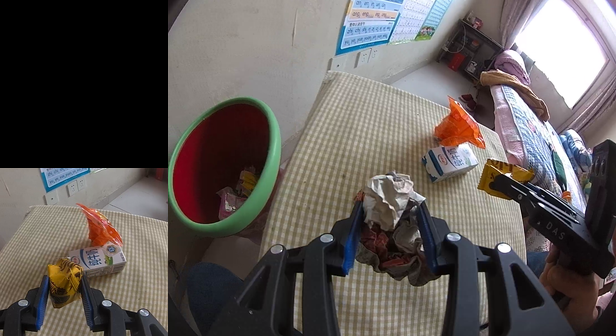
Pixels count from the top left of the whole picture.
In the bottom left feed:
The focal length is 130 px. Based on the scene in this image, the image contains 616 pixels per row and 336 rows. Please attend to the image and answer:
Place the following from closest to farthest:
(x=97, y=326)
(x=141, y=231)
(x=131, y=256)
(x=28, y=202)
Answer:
(x=97, y=326)
(x=131, y=256)
(x=141, y=231)
(x=28, y=202)

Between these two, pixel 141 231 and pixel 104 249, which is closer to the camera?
pixel 104 249

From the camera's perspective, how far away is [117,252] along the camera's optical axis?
25.1 centimetres

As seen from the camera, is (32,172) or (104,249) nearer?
(104,249)

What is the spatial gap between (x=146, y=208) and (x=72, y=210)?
1.082 metres

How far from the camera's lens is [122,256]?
0.804 feet

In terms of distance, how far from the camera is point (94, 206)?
105.2 centimetres

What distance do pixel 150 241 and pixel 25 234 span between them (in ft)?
1.195

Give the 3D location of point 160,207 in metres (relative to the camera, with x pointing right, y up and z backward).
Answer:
(0.884, 0.485, -1.177)

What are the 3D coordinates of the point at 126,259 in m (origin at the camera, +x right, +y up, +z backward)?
(0.101, -0.017, -0.285)

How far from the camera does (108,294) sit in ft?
0.783

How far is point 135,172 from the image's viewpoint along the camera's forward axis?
4.506 ft

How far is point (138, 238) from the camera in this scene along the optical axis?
0.322 metres

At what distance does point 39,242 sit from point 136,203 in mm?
1221

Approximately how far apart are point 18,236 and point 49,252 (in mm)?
132

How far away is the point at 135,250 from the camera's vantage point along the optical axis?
29.7 cm

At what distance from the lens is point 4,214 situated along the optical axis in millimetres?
503
